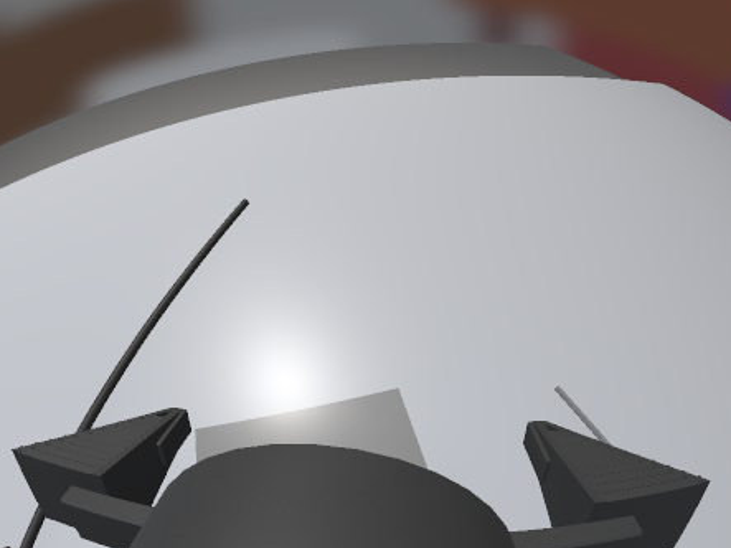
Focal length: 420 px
| deeper of the spot at (15, 200) and the spot at (454, 240) | spot at (15, 200) |
| viewer distance to the spot at (718, 235) (centimeters) | 27.1 |
| the spot at (452, 352) or the spot at (317, 109) in front | spot at (452, 352) |
